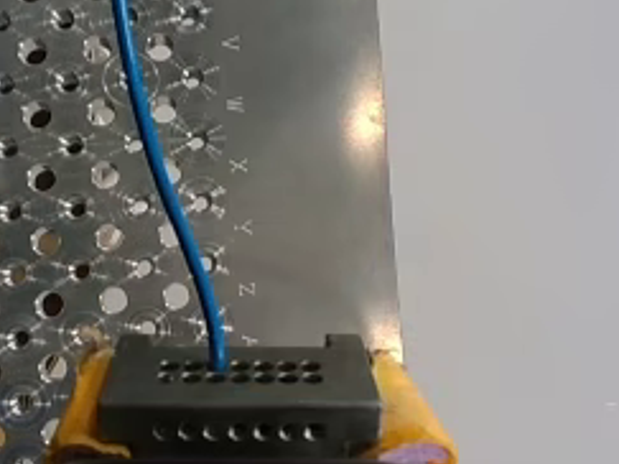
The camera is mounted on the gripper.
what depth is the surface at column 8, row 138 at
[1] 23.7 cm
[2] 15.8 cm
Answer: 1
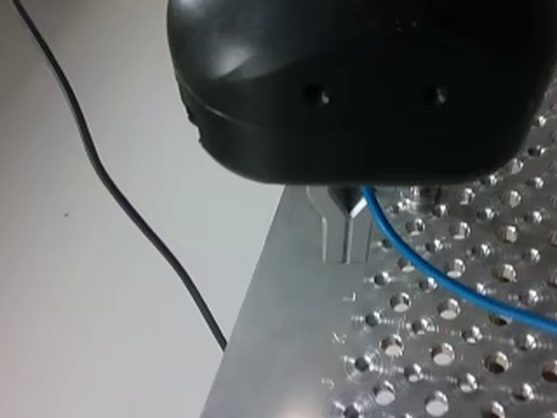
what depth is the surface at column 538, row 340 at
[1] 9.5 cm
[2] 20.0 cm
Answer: 2
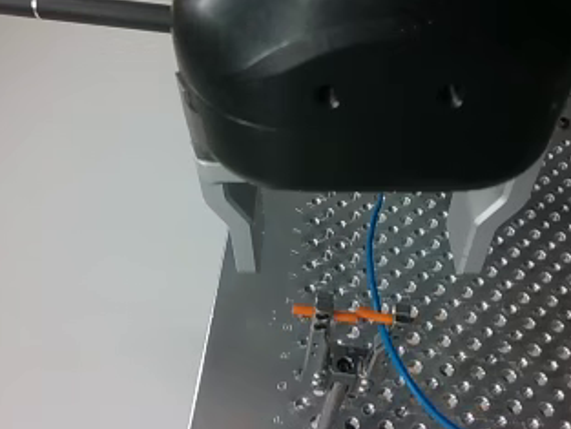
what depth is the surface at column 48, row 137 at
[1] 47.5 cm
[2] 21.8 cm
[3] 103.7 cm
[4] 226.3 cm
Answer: 1
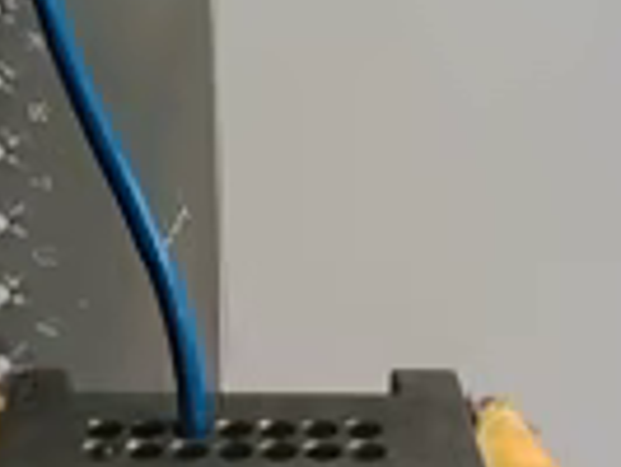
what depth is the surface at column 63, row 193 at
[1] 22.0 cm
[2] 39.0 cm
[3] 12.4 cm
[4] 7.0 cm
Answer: 2
